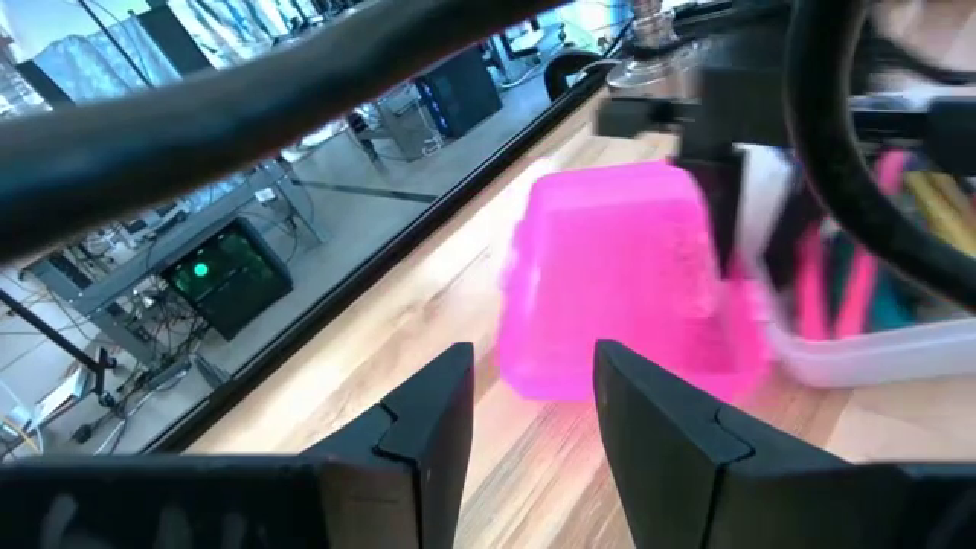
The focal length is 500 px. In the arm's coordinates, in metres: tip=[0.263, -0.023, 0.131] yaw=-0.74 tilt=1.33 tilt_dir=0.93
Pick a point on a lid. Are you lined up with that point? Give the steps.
Lid: pixel (626, 275)
Where the gripper would land, going straight down: below the image
Error right in the image ≈ 0.032 m
Error up in the image ≈ 0.205 m
Image right, in the arm's axes = (cos(yaw), sin(yaw)) = (cos(-0.74), sin(-0.74)) = (0.738, -0.674)
Image up, in the arm's axes = (-sin(yaw), cos(yaw)) = (0.674, 0.738)
Move = error right * image right + error up * image up = 0.032 * (0.738, -0.674) + 0.205 * (0.674, 0.738) = (0.162, 0.130) m
New position = tip + move = (0.263, -0.023) + (0.162, 0.130) = (0.425, 0.107) m
Length of the move = sqrt(0.162^2 + 0.130^2) = 0.208 m
Lined up (within 0.02 m)? 0.208 >= 0.02, so no
